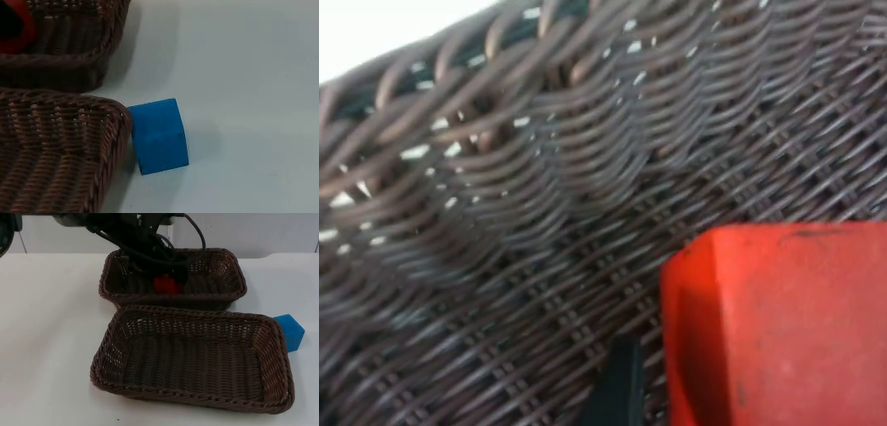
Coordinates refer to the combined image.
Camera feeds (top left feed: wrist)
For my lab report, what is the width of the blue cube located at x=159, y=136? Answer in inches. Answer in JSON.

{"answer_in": 1.9}

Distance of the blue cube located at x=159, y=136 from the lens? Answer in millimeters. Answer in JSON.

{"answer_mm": 466}

